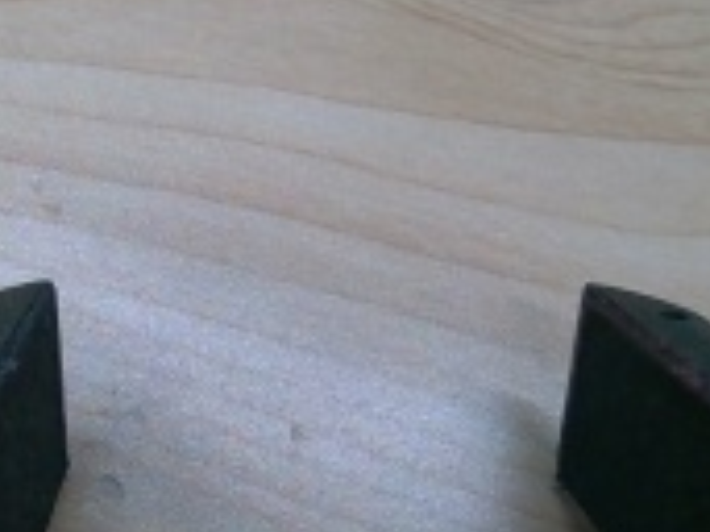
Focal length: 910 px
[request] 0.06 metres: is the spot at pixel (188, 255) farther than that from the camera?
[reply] Yes
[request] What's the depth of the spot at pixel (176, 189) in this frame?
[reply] 0.128 metres
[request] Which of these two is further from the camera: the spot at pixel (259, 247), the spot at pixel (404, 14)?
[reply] The spot at pixel (404, 14)
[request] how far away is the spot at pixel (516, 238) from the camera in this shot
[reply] 0.130 metres
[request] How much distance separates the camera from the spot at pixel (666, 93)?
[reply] 0.148 metres
